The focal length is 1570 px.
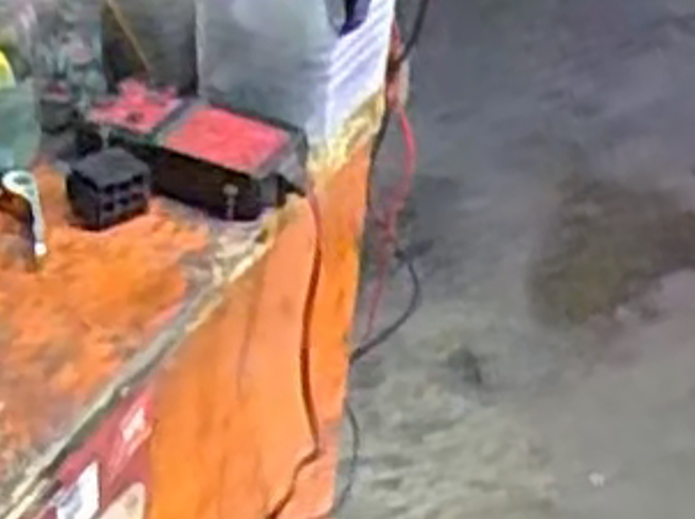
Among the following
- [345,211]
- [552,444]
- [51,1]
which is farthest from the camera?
[552,444]

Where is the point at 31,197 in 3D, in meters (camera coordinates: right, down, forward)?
(-0.150, -0.030, 0.744)

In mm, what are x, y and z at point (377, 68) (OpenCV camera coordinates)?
(16, -103, 857)

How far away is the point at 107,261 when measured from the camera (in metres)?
0.735

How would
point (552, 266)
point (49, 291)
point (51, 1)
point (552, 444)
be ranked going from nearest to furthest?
1. point (49, 291)
2. point (51, 1)
3. point (552, 444)
4. point (552, 266)

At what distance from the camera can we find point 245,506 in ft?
2.960

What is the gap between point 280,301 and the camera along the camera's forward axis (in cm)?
83.6

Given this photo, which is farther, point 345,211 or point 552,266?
point 552,266

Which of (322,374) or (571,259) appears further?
(571,259)

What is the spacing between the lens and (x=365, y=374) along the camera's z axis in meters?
1.365

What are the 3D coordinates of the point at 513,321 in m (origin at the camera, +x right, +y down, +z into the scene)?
(0.158, 0.059, 1.500)

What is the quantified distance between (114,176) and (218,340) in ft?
0.314

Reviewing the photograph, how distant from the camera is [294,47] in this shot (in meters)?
0.808

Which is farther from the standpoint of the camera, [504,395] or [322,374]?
[504,395]

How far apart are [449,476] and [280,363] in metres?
0.483

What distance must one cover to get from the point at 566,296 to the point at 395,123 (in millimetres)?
652

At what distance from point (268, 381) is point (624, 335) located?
2.274ft

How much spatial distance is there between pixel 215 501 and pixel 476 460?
1.752 ft

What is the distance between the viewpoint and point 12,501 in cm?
60.9

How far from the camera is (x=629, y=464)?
4.474 ft

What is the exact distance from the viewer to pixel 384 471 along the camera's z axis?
1.308 meters

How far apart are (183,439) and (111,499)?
7.4cm

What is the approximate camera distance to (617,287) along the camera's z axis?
1.546 m
